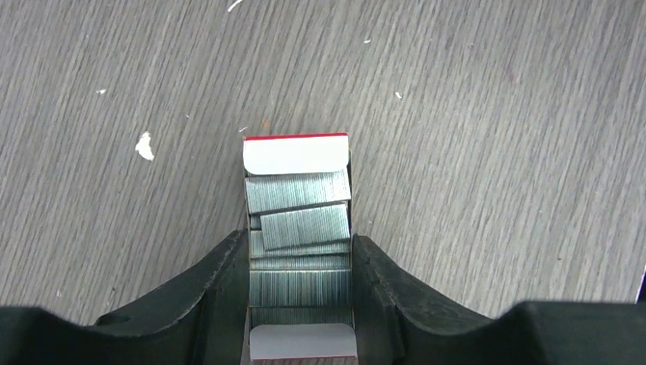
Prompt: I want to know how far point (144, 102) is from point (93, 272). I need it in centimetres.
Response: Around 6.6 cm, point to point.

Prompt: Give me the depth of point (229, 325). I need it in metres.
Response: Approximately 0.099 m.

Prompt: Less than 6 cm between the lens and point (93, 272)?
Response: no

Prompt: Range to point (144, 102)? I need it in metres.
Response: Around 0.154 m.

